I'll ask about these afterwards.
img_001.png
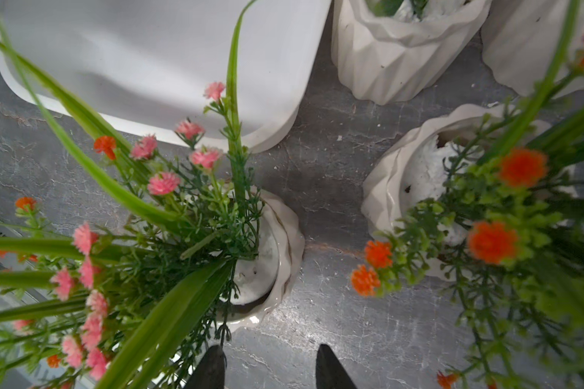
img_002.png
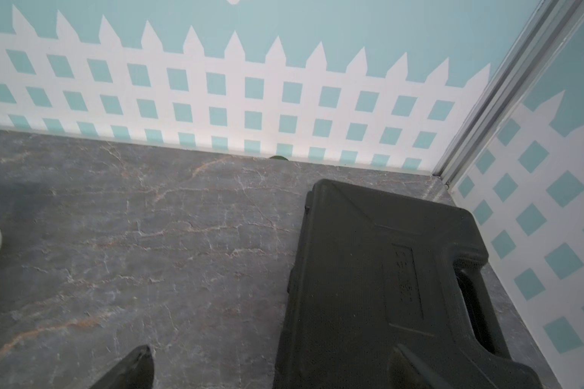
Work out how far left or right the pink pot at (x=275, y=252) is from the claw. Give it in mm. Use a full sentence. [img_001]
Lining my fingers up with the pink pot at (x=275, y=252) takes a sideways move of 1 mm to the right.
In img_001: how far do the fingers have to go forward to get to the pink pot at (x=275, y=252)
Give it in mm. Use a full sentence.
Looking down the gripper's axis, the fingertips are behind the pink pot at (x=275, y=252) by 68 mm.
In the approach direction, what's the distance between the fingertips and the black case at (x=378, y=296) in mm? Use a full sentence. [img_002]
The gripper's remaining advance to be level with the black case at (x=378, y=296) is 106 mm.
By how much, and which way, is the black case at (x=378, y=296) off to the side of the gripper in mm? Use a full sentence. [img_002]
The side offset from the fingertips to the black case at (x=378, y=296) works out to 89 mm to the right.
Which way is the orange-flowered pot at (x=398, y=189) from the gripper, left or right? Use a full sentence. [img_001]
The orange-flowered pot at (x=398, y=189) is positioned to the gripper's right.
